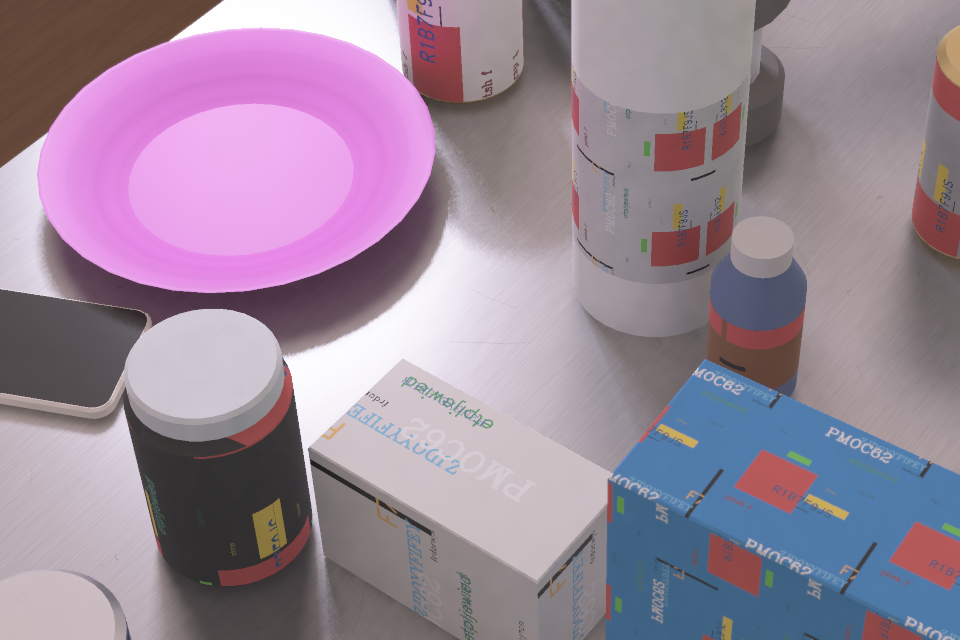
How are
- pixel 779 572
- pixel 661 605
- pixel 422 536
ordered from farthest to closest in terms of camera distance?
pixel 422 536 → pixel 661 605 → pixel 779 572

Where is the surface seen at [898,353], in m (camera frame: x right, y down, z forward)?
(0.219, 0.018, 1.077)

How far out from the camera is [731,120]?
1002 mm

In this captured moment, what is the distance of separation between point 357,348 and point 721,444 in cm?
48.6

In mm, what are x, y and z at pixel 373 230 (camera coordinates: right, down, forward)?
(-58, -49, 1127)

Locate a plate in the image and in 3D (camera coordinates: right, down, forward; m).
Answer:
(236, 160), at (-0.141, -0.093, 1.195)

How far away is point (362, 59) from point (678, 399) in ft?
2.056

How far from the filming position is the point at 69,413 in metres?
1.065

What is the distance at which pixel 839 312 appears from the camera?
109.9 centimetres

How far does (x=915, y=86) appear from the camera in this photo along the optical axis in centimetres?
122.5

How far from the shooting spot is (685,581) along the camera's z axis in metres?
0.632

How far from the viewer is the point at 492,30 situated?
1191 millimetres

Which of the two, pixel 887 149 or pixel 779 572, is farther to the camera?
pixel 887 149

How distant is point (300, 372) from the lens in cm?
108.3

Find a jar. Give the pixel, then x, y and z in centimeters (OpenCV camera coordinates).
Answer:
(218, 446), at (-11.6, 5.6, 91.2)

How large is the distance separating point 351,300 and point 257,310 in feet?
0.168

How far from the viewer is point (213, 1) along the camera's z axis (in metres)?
2.670

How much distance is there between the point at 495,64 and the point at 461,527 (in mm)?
390

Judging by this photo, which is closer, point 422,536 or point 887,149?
point 422,536
